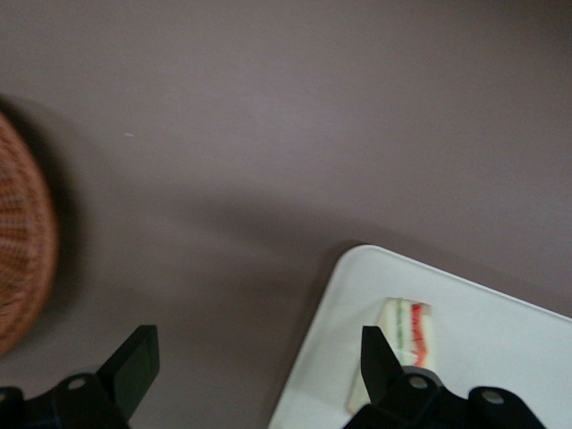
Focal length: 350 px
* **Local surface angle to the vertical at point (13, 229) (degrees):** 82°
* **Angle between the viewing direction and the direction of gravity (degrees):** 9°
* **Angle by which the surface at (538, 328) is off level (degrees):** 0°
